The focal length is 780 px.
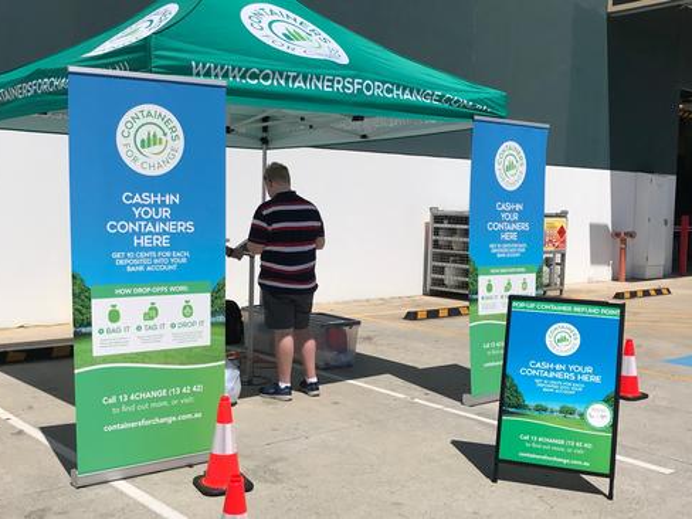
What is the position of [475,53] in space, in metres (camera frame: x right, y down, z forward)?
(2.49, -3.97, 15.14)

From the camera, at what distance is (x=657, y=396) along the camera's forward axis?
7459 millimetres

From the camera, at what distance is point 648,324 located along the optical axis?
12.2m

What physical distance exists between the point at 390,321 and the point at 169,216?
7080 mm

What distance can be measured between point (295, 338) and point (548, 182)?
1138cm

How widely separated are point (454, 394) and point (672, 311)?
8.17 metres

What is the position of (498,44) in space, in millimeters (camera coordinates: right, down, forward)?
(3011, -4251, 15594)

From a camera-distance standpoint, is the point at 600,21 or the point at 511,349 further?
the point at 600,21

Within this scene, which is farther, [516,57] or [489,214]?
[516,57]

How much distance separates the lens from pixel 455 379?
7847 millimetres

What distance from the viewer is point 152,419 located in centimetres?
473

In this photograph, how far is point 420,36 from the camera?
14.2 meters

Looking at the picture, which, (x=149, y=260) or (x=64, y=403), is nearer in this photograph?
(x=149, y=260)

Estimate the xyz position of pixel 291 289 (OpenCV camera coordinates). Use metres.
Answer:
(-0.45, 0.25, 6.46)

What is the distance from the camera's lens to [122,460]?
4.65 meters

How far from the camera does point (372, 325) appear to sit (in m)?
11.0

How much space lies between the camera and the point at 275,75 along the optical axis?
5.65 m

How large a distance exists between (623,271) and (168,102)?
1583 centimetres

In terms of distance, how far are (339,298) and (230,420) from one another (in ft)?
29.3

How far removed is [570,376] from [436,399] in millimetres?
2108

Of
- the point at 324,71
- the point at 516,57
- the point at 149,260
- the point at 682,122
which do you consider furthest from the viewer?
the point at 682,122

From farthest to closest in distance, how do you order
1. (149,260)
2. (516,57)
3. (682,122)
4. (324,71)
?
(682,122) > (516,57) > (324,71) > (149,260)

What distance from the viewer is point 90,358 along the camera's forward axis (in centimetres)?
443
